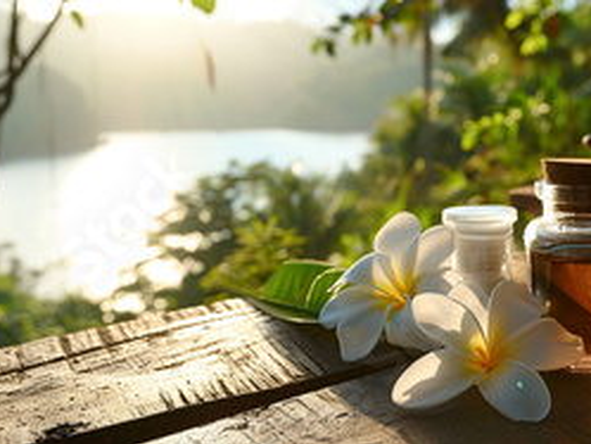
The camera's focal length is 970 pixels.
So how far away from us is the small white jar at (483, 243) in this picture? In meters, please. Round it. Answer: roughly 0.50 m
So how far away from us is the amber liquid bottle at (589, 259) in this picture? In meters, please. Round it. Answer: roughly 0.44 m
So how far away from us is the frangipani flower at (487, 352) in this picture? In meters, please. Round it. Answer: roughly 0.43 m
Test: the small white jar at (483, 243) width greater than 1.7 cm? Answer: yes
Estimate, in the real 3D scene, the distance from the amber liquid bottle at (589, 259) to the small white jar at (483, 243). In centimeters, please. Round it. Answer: roughly 7 cm
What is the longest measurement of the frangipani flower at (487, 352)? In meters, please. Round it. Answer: roughly 0.08 m
